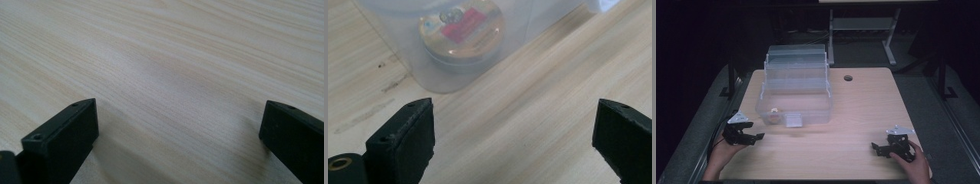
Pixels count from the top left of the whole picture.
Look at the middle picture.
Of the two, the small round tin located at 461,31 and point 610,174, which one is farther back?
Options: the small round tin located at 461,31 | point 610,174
the small round tin located at 461,31

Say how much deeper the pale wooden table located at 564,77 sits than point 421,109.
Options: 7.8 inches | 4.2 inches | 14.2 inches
4.2 inches

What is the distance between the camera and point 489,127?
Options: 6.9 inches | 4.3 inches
6.9 inches

